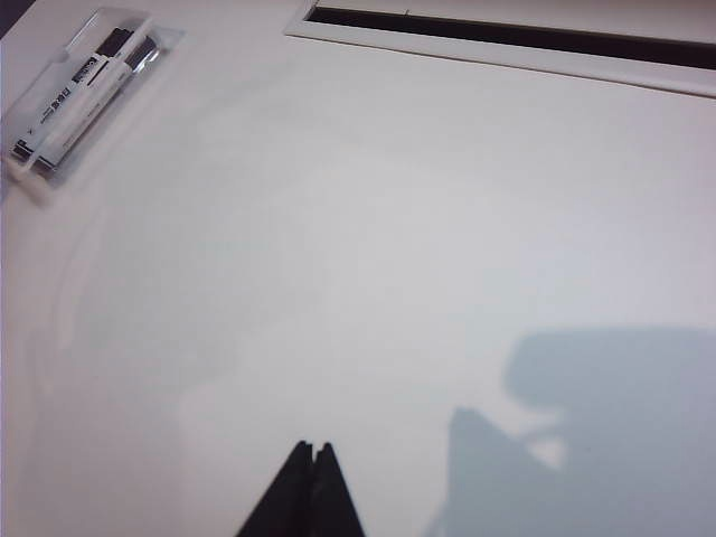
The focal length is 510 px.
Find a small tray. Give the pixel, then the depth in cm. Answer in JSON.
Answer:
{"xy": [83, 84], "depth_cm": 44.2}

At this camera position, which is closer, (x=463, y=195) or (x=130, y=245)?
(x=463, y=195)

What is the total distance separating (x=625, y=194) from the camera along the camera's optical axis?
0.679 ft

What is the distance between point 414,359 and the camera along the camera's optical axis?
0.214 m

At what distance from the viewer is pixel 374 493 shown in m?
0.196

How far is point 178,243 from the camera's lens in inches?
12.47

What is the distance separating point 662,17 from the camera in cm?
23.7

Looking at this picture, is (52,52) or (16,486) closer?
(16,486)

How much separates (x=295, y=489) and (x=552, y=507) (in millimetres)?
122

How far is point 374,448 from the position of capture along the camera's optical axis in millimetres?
204

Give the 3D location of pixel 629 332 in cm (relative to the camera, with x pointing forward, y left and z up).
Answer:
(18.3, -9.5, -2.4)

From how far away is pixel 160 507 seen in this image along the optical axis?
235mm

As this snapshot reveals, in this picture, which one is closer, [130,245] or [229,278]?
[229,278]

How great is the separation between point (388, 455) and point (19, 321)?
0.294 m

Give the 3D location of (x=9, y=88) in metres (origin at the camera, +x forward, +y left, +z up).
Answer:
(0.561, 0.392, 0.196)

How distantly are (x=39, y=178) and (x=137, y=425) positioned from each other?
0.925 feet

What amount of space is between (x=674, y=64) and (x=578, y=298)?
11.8 centimetres

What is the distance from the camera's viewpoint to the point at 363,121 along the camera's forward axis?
11.57 inches
